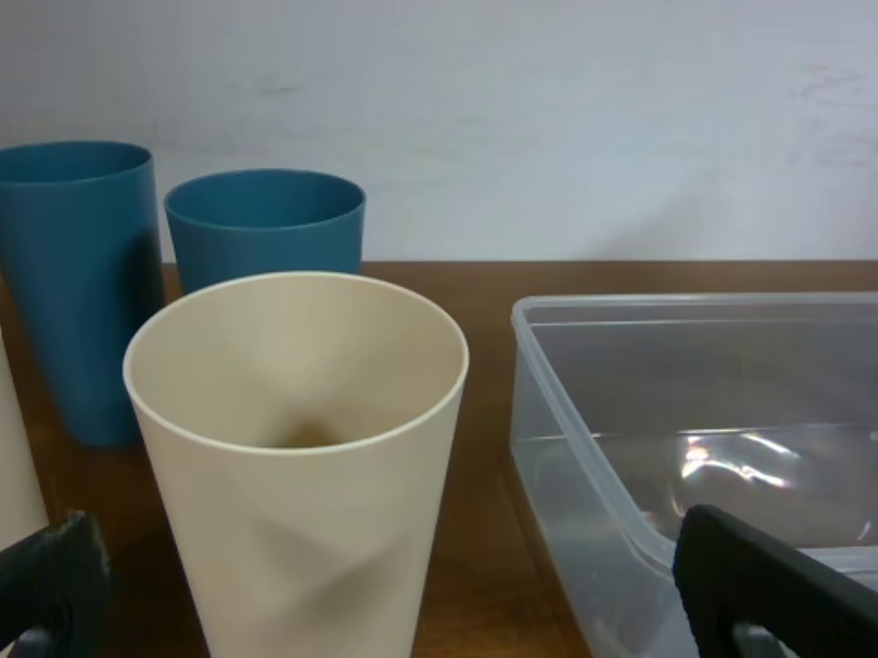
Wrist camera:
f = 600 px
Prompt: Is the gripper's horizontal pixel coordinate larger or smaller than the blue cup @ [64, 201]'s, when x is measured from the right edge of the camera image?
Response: Smaller

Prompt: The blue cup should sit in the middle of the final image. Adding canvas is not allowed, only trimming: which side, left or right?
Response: Right

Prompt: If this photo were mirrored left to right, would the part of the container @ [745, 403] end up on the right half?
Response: No

